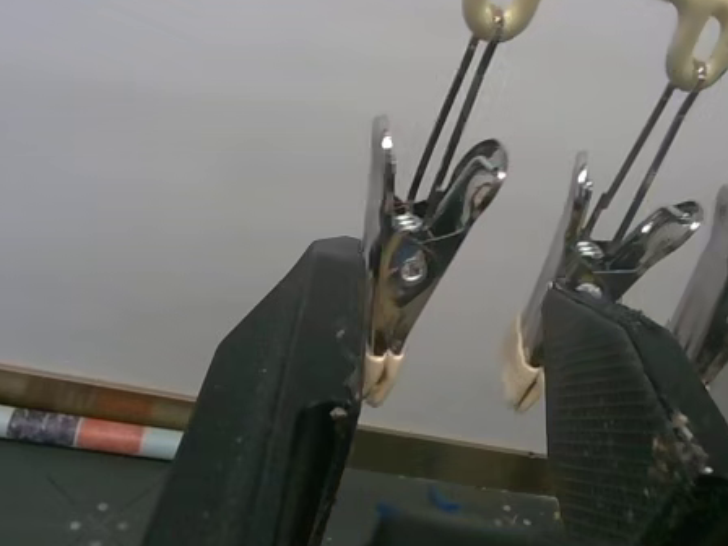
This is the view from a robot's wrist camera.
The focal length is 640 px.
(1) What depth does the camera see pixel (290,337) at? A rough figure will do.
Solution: Roughly 3 inches.
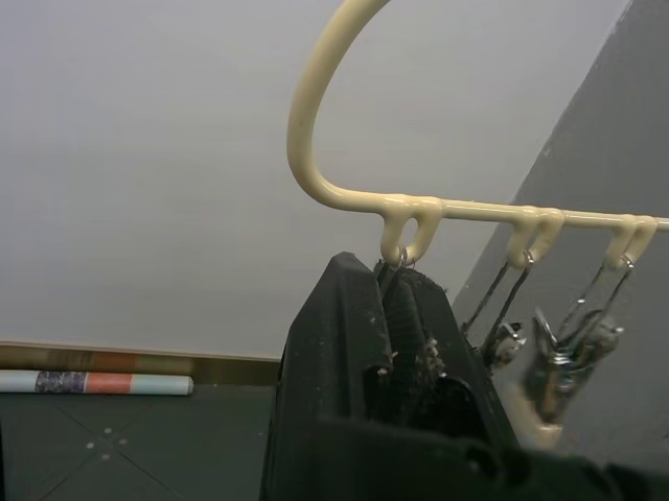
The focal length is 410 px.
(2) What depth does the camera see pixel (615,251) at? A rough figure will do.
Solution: Roughly 6 inches.
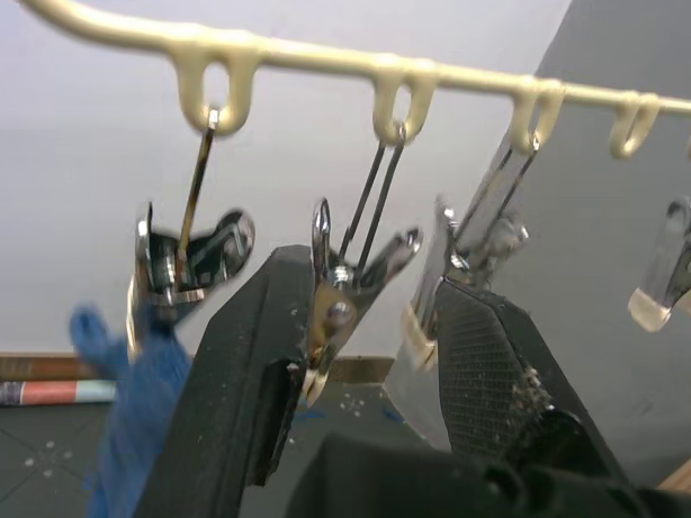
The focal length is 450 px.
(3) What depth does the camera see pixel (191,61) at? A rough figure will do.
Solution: Roughly 5 inches.
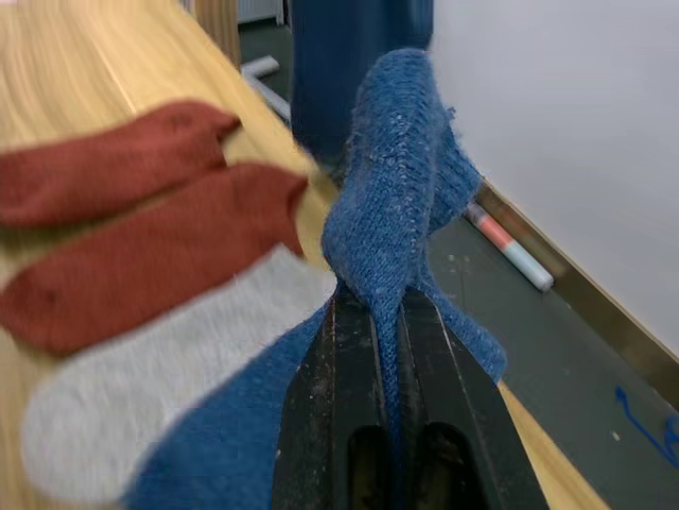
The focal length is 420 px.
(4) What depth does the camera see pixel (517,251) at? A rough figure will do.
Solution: Roughly 42 inches.
